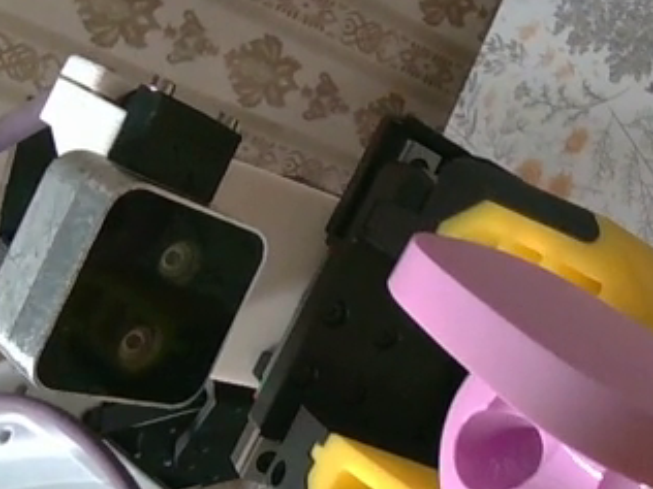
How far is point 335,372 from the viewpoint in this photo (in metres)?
0.209

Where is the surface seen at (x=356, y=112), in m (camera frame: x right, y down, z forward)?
(0.030, -0.128, 0.793)

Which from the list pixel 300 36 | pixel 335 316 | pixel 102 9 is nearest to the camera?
pixel 335 316

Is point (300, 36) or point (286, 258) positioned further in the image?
point (300, 36)

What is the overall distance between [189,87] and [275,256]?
1.807ft

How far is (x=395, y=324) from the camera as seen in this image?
21.3 centimetres

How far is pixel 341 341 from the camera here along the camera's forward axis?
20.8cm

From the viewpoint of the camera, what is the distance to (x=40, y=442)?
316 mm

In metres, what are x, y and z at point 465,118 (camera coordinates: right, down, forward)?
(0.126, -0.112, 0.719)

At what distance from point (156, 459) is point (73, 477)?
0.126ft

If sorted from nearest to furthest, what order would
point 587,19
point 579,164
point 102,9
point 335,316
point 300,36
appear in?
1. point 335,316
2. point 579,164
3. point 587,19
4. point 102,9
5. point 300,36

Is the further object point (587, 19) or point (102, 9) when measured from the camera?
point (102, 9)

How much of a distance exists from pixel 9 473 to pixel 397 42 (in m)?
0.573

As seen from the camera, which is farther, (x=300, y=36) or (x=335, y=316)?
(x=300, y=36)

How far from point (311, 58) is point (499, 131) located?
198 mm

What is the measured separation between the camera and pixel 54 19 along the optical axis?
2.226ft

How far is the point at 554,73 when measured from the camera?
62.6 centimetres

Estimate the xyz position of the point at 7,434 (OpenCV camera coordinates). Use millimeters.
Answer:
(-123, 74, 320)

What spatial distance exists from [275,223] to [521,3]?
55.5 centimetres

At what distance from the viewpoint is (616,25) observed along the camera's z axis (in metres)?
0.578

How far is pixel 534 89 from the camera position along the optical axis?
0.641 m

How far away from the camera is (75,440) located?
1.006 ft

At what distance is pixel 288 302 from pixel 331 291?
0.62 inches
